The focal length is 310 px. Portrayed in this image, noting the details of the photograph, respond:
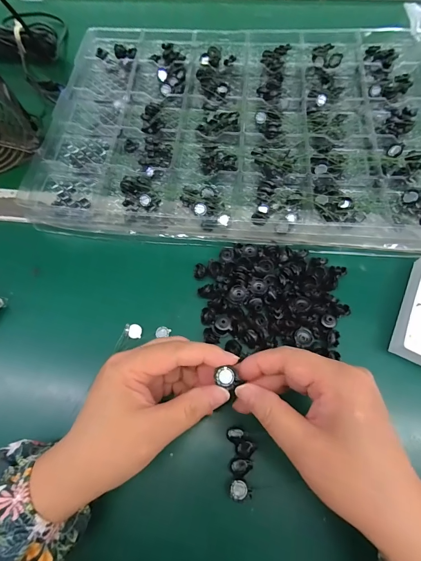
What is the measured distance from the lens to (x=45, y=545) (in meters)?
0.181

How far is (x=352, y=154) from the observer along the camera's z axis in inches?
13.51

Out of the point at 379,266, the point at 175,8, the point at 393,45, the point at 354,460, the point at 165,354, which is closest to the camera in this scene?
the point at 354,460

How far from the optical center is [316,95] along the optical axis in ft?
1.220

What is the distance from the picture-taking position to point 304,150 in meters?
0.335

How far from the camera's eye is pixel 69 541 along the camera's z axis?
192 mm

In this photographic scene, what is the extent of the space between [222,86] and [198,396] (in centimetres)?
37.0

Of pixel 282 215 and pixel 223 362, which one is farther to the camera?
pixel 282 215

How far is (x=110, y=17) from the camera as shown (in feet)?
1.640

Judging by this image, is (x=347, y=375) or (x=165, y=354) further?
(x=165, y=354)

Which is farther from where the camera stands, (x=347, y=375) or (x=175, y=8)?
(x=175, y=8)

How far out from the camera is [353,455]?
0.499ft

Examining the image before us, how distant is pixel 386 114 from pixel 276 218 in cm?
19.1

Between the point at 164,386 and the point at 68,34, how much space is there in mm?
569

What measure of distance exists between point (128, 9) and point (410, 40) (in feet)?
1.419

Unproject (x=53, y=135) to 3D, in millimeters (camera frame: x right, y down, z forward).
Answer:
(-181, -168, 355)

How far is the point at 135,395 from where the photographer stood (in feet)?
0.614

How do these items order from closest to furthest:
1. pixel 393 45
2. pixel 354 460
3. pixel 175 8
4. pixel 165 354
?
pixel 354 460, pixel 165 354, pixel 393 45, pixel 175 8

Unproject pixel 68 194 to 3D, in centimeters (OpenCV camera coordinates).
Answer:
(-15.3, -9.2, 33.1)

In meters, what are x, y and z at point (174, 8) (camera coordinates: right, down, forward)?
(-0.060, -0.454, 0.513)

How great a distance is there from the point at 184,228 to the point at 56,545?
0.888 ft

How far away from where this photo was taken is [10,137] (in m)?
0.351

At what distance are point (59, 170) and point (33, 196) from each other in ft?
0.139
